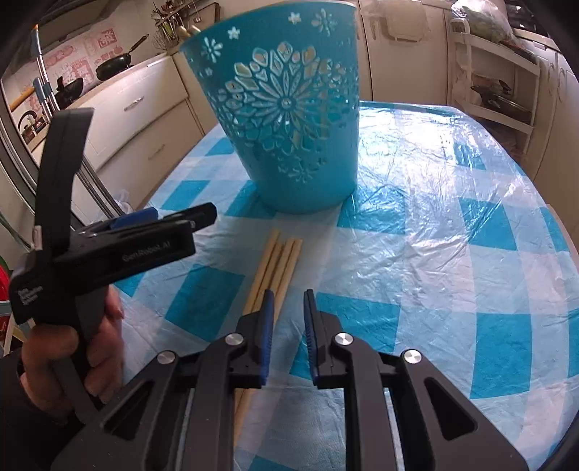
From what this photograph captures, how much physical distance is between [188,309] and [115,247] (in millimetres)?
87

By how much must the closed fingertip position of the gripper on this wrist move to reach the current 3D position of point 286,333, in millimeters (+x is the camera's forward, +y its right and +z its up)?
(0, -3, -19)

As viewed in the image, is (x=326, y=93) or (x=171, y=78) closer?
(x=326, y=93)

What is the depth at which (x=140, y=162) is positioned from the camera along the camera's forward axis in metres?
0.945

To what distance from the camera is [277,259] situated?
0.537 ft

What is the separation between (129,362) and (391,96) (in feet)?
3.871

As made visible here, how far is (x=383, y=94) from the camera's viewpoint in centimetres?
79.0

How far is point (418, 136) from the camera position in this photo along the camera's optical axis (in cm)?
22.9

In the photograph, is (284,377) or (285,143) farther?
(285,143)

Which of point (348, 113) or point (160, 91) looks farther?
point (160, 91)

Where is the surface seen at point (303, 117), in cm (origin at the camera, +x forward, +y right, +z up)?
(11.7, 0.8, 7.4)

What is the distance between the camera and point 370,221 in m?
0.169

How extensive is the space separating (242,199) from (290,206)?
2.47 inches

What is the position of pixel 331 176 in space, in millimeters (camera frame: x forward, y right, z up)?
(162, 32, 50)

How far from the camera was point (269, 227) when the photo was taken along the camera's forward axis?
188 mm

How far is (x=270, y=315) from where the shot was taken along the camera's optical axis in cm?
9.9

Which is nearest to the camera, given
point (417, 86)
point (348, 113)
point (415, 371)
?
point (415, 371)

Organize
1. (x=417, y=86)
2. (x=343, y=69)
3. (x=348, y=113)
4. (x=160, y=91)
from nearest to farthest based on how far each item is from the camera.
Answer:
(x=343, y=69), (x=348, y=113), (x=417, y=86), (x=160, y=91)

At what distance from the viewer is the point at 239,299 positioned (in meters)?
0.151

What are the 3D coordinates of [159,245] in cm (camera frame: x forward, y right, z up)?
(10.0, -6.6, -0.1)

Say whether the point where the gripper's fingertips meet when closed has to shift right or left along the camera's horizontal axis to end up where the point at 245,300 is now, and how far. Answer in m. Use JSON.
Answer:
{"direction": "left", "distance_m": 0.031}

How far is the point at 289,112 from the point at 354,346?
12.2 cm

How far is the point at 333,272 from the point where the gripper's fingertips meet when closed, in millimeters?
39

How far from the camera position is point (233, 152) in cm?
29.3

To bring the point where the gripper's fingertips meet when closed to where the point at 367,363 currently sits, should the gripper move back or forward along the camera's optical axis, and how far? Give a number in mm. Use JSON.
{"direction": "back", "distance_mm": 65}

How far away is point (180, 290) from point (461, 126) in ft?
1.373

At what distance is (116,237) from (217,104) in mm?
100
